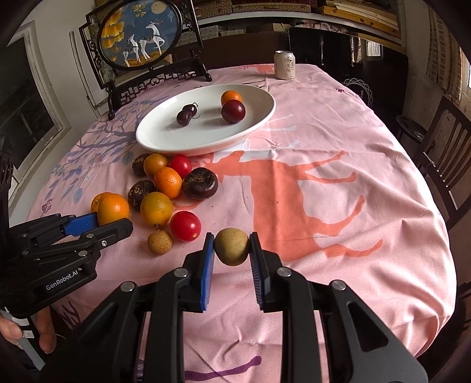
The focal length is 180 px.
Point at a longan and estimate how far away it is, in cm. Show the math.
Pixel: (231, 247)
Edge pixels: (231, 227), (231, 266)
Size in the image = 266 - 227 = 39 px
Actual size ≈ 2.5 cm
Distance from the camera = focal length * actual size / size in the image = 180 * 2.5 / 39 = 11.5 cm
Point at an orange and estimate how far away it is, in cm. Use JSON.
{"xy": [114, 209], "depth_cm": 14.7}
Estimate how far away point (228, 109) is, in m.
0.271
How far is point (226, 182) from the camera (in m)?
0.217
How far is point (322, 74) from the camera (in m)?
0.453
